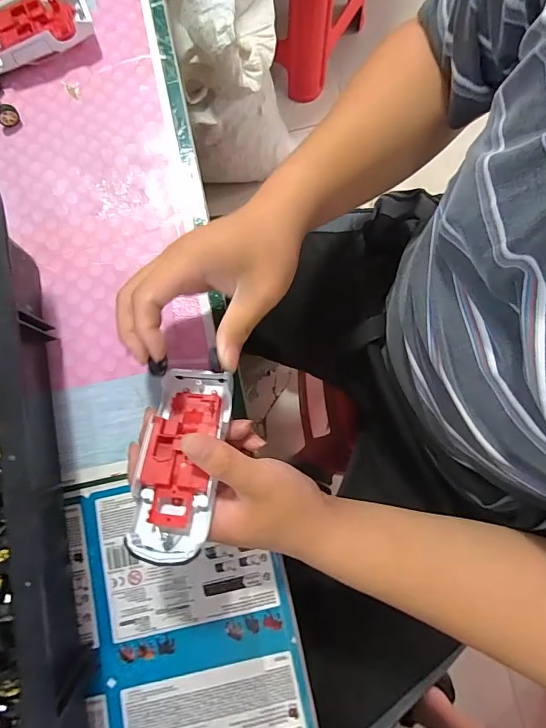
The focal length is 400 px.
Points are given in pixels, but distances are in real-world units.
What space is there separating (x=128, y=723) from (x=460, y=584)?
0.878ft

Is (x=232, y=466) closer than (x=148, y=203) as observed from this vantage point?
Yes

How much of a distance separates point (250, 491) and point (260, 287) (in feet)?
0.437

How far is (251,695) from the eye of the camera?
327mm

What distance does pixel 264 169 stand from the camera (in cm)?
103.8

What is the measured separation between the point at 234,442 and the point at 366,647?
11.48 inches

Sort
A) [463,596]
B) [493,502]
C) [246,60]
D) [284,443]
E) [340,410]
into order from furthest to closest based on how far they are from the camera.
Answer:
[284,443], [246,60], [340,410], [493,502], [463,596]

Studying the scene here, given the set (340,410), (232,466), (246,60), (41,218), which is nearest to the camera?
(232,466)

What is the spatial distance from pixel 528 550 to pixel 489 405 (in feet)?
0.366

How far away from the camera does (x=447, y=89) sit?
1.044 ft

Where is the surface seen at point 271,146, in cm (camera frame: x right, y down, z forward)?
(-0.7, -55.5, 98.3)

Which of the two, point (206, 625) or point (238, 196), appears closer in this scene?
point (206, 625)

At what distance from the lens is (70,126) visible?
37.2cm

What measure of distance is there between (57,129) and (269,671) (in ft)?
1.686

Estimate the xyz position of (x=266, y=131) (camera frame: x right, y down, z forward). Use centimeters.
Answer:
(-2.0, -57.2, 94.7)

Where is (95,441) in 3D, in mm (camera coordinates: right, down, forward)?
(-155, 65, 344)

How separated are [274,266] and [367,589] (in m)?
0.238

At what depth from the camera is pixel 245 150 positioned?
0.931 metres

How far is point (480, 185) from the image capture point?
0.252 m

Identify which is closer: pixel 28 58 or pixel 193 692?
pixel 193 692

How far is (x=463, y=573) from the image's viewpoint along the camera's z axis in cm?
30.4

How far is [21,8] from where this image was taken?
1.146 feet

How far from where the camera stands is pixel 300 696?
330 mm
